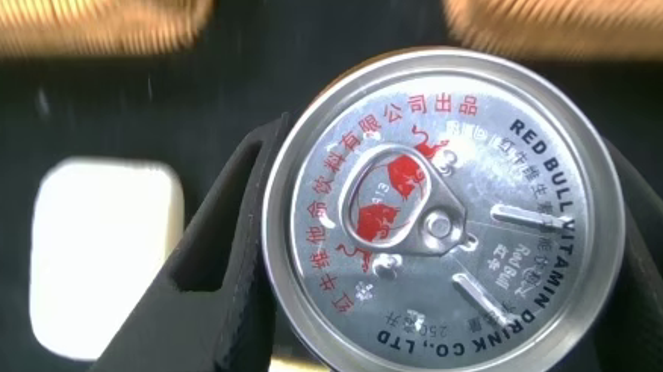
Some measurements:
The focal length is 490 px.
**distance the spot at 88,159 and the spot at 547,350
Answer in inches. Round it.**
around 9 in

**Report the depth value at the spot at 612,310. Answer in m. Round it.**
around 0.09 m

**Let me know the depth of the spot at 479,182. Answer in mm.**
around 85 mm

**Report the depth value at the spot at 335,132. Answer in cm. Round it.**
around 9 cm

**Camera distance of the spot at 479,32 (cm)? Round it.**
around 21 cm

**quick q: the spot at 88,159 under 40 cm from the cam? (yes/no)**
yes

